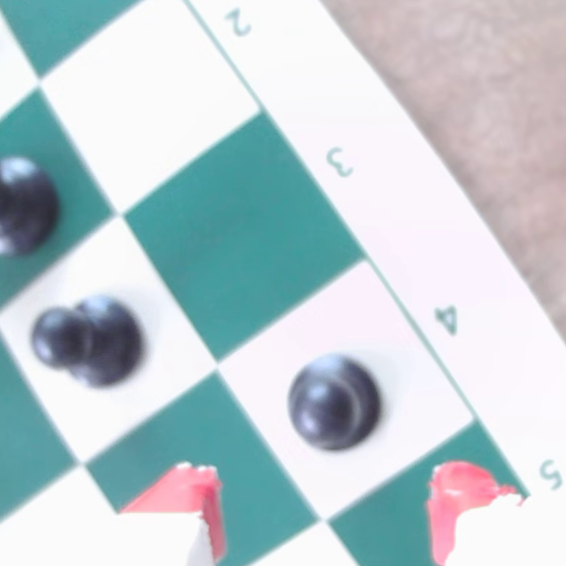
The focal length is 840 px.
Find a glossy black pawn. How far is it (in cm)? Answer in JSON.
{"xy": [333, 389], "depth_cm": 14.9}
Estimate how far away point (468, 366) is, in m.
0.163
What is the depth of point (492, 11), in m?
0.162
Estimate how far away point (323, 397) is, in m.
0.148
